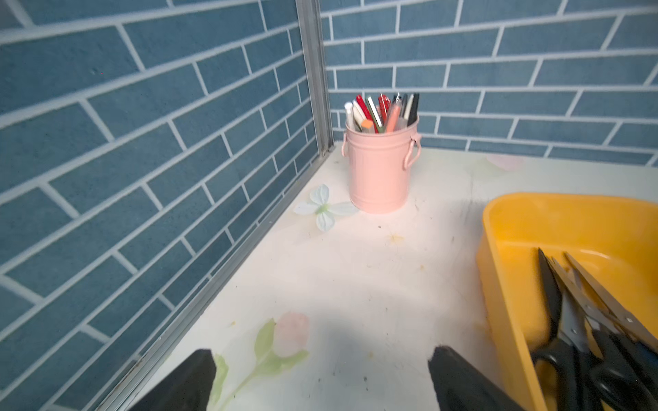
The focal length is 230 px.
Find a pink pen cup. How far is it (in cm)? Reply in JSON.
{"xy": [382, 160], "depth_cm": 29.6}
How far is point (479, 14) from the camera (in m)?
0.345
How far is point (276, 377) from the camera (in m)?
0.217
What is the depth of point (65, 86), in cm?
19.2
